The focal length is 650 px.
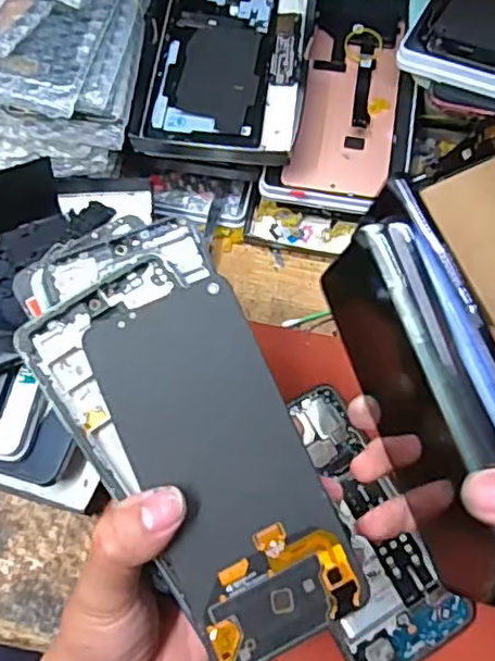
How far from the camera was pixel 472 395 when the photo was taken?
253mm

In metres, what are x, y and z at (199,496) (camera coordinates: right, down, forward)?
(-0.020, 0.069, 0.283)

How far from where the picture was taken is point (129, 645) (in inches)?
11.50

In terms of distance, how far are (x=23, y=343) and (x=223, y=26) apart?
0.917 feet

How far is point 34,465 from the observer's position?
400 millimetres

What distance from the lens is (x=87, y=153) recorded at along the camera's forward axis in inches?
16.44

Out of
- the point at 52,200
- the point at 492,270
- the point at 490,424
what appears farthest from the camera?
the point at 52,200

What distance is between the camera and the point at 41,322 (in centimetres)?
29.2

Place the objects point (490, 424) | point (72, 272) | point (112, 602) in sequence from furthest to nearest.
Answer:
point (72, 272) → point (112, 602) → point (490, 424)

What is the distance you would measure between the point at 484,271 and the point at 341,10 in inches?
9.26

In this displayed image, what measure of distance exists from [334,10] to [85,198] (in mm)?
231

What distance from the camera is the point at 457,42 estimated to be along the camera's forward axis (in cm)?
40.7

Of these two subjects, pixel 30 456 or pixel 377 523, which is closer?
pixel 377 523

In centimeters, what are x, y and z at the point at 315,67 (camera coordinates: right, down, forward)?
(4.9, -19.1, 46.0)

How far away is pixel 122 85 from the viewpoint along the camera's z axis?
1.317ft

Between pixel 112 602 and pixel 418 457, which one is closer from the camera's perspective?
pixel 112 602

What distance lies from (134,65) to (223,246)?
13.6 cm

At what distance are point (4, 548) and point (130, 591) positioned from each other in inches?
6.45

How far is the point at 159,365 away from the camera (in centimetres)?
29.1

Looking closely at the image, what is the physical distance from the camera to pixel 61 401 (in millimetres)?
286

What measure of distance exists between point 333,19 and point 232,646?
1.350 ft

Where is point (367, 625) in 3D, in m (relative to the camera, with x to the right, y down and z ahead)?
(0.068, 0.165, 0.379)

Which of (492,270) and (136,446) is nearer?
(136,446)
